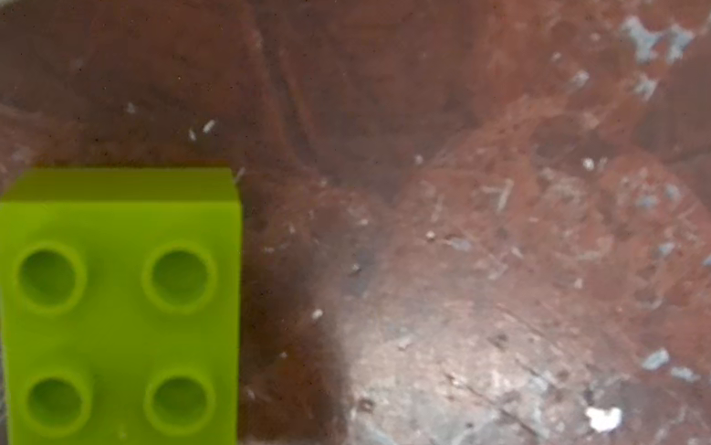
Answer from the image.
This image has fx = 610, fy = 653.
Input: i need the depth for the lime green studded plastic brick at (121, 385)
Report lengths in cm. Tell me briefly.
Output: The depth is 7.7 centimetres.
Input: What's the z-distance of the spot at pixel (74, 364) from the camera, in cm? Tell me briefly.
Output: Looks like 7.4 centimetres.
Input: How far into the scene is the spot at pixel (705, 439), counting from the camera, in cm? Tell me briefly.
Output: Depth: 13.1 centimetres.
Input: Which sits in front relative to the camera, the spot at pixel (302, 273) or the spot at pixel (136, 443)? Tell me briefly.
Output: The spot at pixel (136, 443) is in front.
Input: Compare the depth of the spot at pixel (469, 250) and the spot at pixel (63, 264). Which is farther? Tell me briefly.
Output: My answer is the spot at pixel (469, 250).
